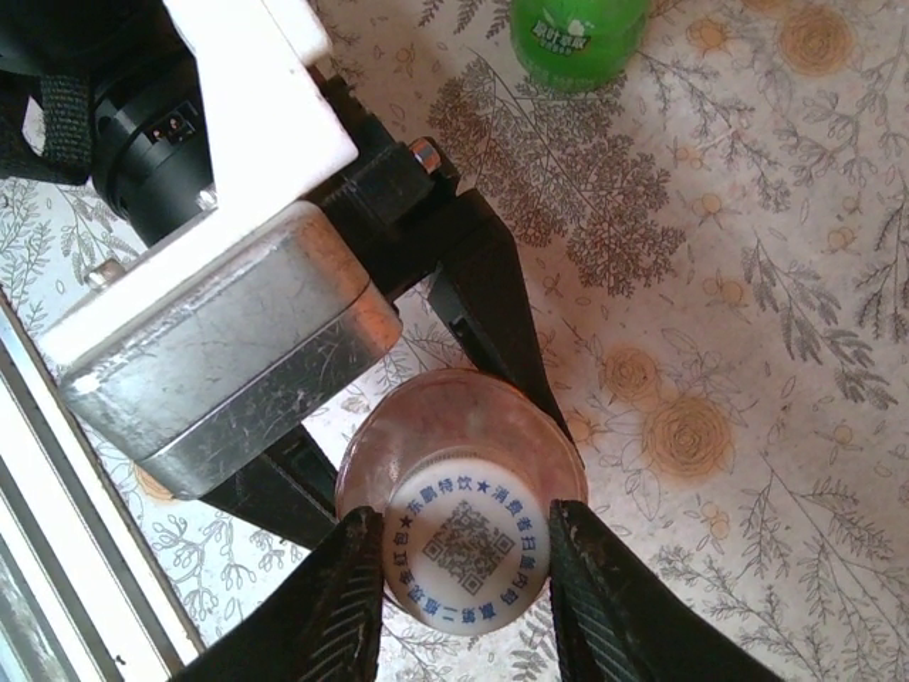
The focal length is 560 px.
If the green bottle seen at column 573, row 46 slid straight toward the gripper, which way would it move across this image, left or right?
Options: right | left
Answer:
left
Were the two exactly the same model, which would appear bigger in this gripper's view, the white cap seen at column 465, row 543 or the green bottle seen at column 573, row 46?
Options: the green bottle | the white cap
Answer:
the white cap
If this image loads line by line from the bottom up, which of the white cap seen at column 465, row 543 or the green bottle seen at column 573, row 46 appears on screen first?
Options: the white cap | the green bottle
Answer:
the white cap
